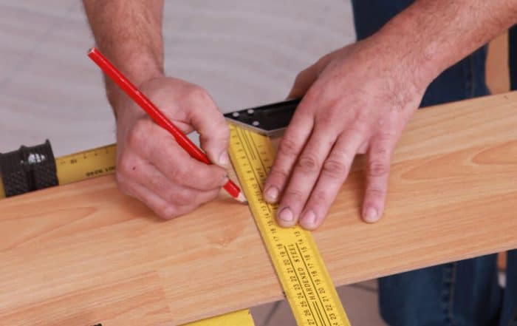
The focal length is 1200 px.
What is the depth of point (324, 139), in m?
1.00
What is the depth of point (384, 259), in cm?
92.5
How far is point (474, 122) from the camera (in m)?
1.05
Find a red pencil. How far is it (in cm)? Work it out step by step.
Pixel: (157, 115)
Edges: (89, 50), (244, 201)
Size in the image = √((244 − 89)² + (201 − 50)²) = 216 px
True size ≈ 17.0 cm
Distance = focal length × true size / size in the image = 1200 × 17.0 / 216 = 94.4 cm
